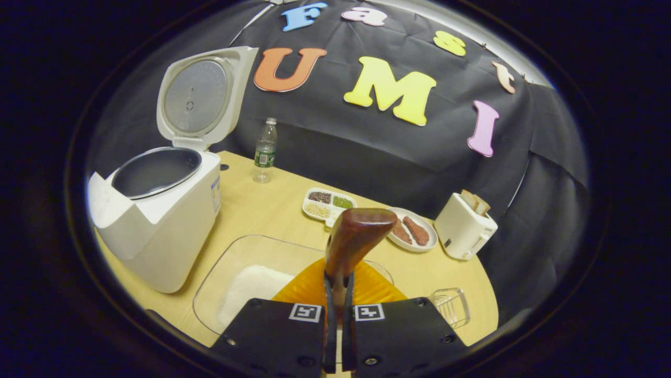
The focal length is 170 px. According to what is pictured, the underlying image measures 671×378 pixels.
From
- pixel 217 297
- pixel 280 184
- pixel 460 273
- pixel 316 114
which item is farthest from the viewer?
pixel 316 114

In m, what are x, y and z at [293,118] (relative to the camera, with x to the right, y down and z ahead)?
(-0.173, -0.341, 0.613)

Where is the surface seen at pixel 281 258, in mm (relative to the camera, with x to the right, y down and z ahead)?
(-103, 140, 284)

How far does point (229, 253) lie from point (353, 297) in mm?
273

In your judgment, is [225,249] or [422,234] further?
[422,234]

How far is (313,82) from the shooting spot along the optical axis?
546 millimetres

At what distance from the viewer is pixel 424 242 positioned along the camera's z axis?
0.411 metres

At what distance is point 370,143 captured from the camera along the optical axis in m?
0.629

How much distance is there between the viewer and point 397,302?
0.065 m

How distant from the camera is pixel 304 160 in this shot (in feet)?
2.233

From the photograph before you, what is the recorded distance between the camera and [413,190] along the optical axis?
26.69 inches

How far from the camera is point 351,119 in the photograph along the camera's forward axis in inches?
23.69

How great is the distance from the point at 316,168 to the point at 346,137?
189 mm

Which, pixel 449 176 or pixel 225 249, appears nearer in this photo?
pixel 225 249

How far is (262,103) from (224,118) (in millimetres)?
472

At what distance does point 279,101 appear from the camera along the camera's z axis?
581 mm

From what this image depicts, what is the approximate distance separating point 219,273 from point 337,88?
749 millimetres

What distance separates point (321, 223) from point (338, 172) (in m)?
0.329

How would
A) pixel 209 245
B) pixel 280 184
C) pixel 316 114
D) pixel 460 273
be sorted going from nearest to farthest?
pixel 209 245
pixel 460 273
pixel 280 184
pixel 316 114

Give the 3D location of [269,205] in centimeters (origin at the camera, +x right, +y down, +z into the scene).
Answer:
(-17.7, 3.8, 42.5)

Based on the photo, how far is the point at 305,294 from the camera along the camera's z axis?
3.25 inches

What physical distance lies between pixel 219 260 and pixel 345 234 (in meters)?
0.280

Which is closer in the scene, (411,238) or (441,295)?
(441,295)
